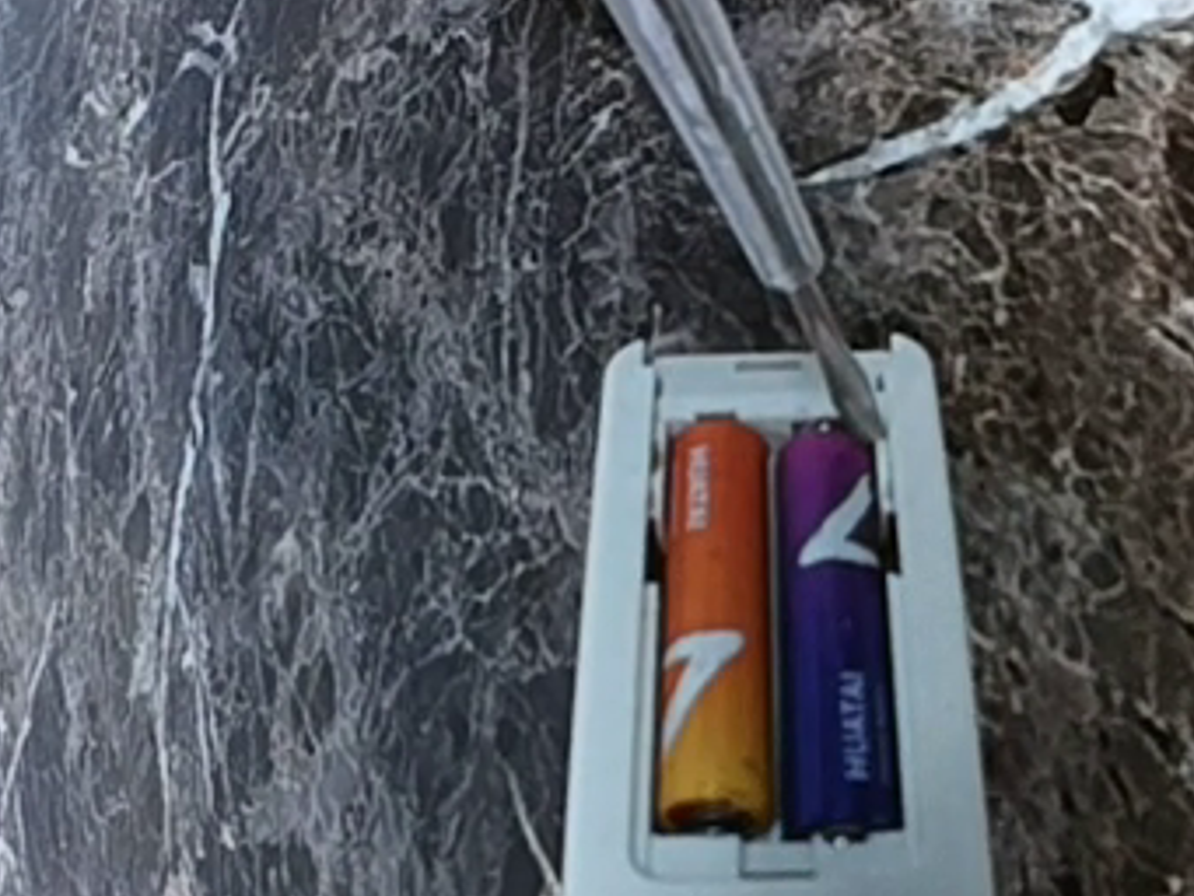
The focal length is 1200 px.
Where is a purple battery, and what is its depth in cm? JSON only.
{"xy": [838, 712], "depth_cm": 10.4}
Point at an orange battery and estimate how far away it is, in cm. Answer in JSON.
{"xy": [712, 719], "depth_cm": 10.3}
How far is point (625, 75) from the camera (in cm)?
16.9
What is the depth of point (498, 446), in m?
0.182
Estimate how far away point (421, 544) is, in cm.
19.3
